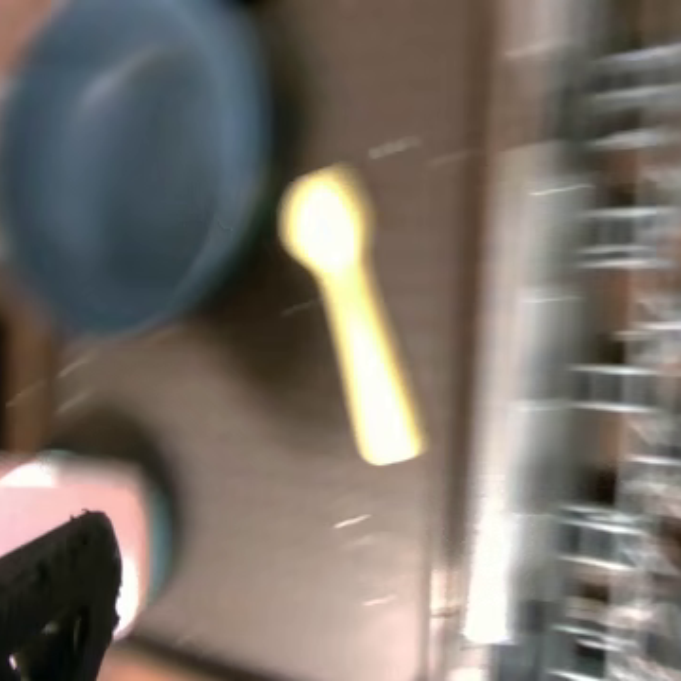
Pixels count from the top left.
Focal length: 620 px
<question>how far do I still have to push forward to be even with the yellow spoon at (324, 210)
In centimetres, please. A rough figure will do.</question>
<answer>25 cm</answer>
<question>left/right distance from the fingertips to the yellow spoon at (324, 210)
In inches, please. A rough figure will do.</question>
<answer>2 in to the left</answer>
